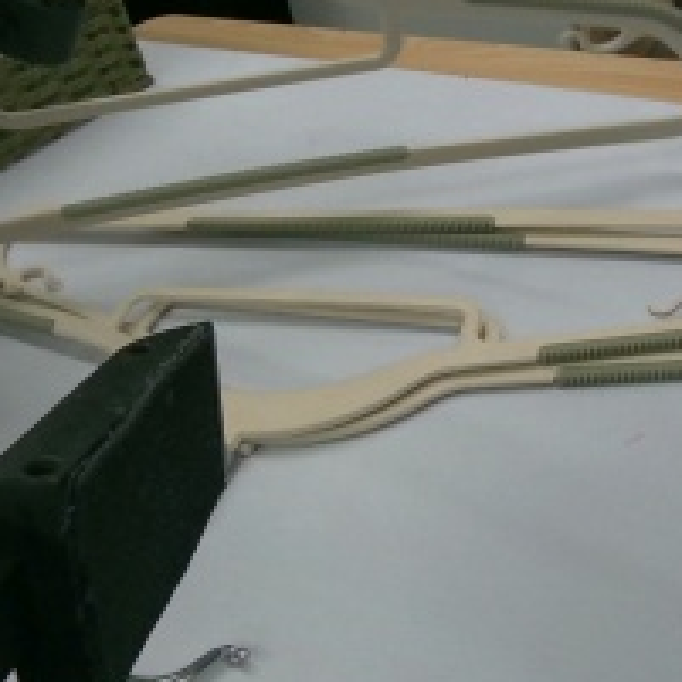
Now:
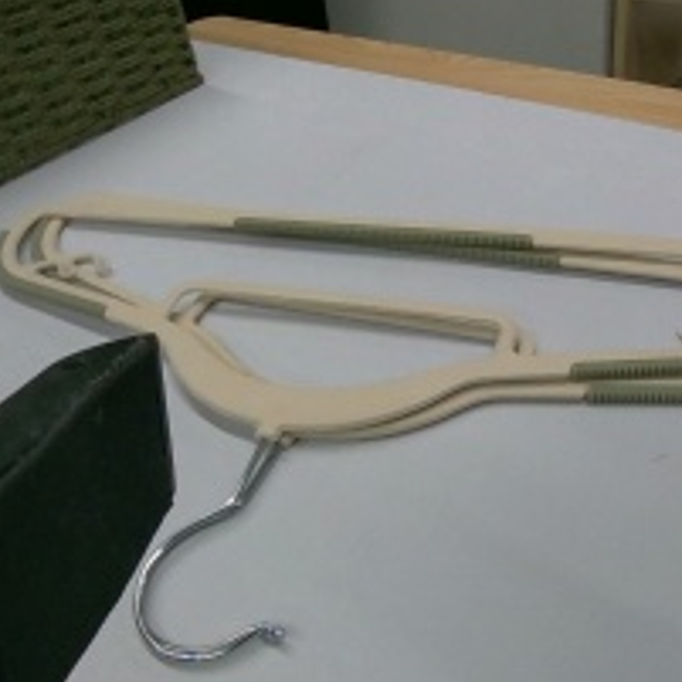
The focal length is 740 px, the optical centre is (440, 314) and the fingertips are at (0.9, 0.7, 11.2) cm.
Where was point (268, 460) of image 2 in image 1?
[229, 470]
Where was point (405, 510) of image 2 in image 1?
[373, 513]
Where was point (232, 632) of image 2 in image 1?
[195, 657]
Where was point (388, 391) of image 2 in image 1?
[352, 389]
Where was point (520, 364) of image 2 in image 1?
[487, 351]
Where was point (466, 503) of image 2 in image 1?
[437, 501]
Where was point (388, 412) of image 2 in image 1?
[353, 410]
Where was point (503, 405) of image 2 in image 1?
[471, 395]
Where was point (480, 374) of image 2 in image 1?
[446, 365]
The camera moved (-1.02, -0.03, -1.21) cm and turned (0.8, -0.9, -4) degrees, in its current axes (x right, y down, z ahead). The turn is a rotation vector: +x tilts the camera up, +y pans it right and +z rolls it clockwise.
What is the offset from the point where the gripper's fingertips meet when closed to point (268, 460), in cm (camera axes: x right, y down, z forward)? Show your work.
Same point in image 1: (229, 470)
Lens distortion: small
With the camera's turn undone = (229, 470) rotated by (-0.8, 0.9, 4) degrees = (230, 465)
Disparity in x = 230 - 268 = -38 px
Pixels from centre = 230 - 440 = -210 px
Depth = (focal length * move right - pixels from centre * move ahead) / disparity = (740 * (-1.02) - (-210) * (-1.21)) / (-38) = (-754.8 - 254.1) / (-38) = -1008.9 / (-38) = 26.6 cm
Right of the camera = (x - centre x) * depth / focal length = (268 - 440) * 26.6 / 740 = -6.2 cm
Down from the camera = (y - centre y) * depth / focal length = (460 - 314) * 26.6 / 740 = 5.2 cm
From the fingertips = (right, down, depth) - fingertips = (-6.2, 5.2, 26.6) - (0.9, 0.7, 11.2) = (-7.1, 4.5, 15.4) cm
Is that point where the fingertips would close? no
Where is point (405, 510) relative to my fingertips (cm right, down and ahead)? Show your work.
Same point in image 1: (373, 513)
Lens distortion: small
With the camera's turn undone = (373, 513) rotated by (-0.8, 0.9, 4) degrees = (370, 519)
Disparity in x = 370 - 405 = -35 px
Pixels from centre = 370 - 440 = -70 px
Depth = (focal length * move right - pixels from centre * move ahead) / disparity = (740 * (-1.02) - (-70) * (-1.21)) / (-35) = (-754.8 - 84.7) / (-35) = -839.5 / (-35) = 24.0 cm
Right of the camera = (x - centre x) * depth / focal length = (405 - 440) * 24.0 / 740 = -1.1 cm
Down from the camera = (y - centre y) * depth / focal length = (510 - 314) * 24.0 / 740 = 6.4 cm
From the fingertips = (right, down, depth) - fingertips = (-1.1, 6.4, 24.0) - (0.9, 0.7, 11.2) = (-2.0, 5.7, 12.8) cm
Is that point where the fingertips would close? no
